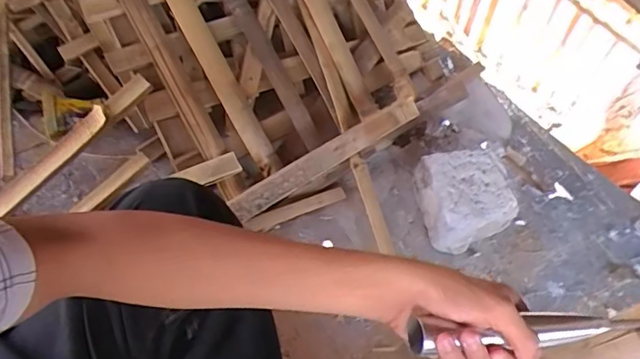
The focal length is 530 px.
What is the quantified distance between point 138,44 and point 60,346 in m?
0.42

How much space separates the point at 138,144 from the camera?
0.78 m

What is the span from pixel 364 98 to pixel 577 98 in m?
1.09

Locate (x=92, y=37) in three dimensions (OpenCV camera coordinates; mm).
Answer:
(-318, -199, 744)

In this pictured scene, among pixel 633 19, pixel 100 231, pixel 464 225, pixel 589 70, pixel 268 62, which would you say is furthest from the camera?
pixel 589 70

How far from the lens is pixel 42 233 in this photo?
0.41 metres

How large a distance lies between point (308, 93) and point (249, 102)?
4.56 inches

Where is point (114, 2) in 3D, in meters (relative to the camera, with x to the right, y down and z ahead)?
(-0.272, -0.235, 0.704)

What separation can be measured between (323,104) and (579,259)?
43.9 cm

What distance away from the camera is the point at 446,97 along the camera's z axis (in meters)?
0.85

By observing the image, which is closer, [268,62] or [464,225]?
[464,225]

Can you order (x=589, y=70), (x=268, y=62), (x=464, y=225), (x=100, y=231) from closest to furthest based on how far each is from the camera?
(x=100, y=231), (x=464, y=225), (x=268, y=62), (x=589, y=70)

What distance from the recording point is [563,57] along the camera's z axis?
167.7 centimetres

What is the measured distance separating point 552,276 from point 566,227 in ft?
0.30

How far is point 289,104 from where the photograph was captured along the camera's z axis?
0.81m

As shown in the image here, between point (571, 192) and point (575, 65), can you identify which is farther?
point (575, 65)

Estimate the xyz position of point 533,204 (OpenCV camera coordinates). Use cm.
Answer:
(32.8, 3.8, 81.8)

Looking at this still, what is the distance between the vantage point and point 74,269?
0.41 m

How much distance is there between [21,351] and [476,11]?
5.893 ft

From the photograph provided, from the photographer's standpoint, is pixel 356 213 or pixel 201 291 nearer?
pixel 201 291

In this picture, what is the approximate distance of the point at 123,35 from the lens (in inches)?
28.55

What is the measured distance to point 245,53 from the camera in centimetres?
78.3

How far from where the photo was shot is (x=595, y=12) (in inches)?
58.77
